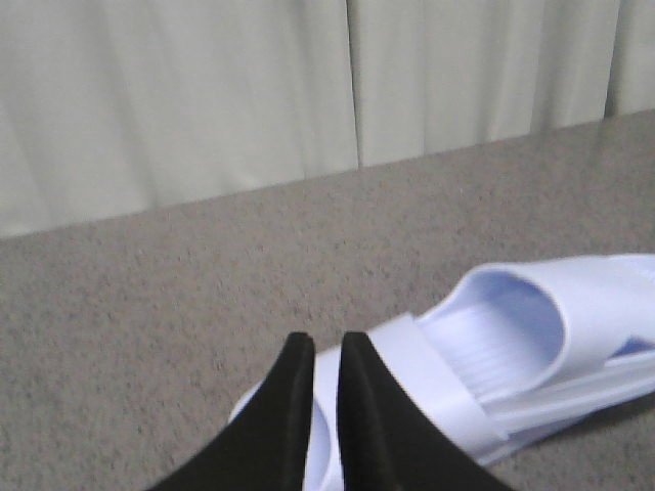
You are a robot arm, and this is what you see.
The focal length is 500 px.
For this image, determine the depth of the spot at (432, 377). 27.1 cm.
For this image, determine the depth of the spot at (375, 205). 55.0 cm.
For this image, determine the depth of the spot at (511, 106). 67.1 cm.
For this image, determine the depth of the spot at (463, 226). 50.5 cm.
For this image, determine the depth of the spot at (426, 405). 25.9 cm.
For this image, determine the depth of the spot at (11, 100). 46.7 cm.
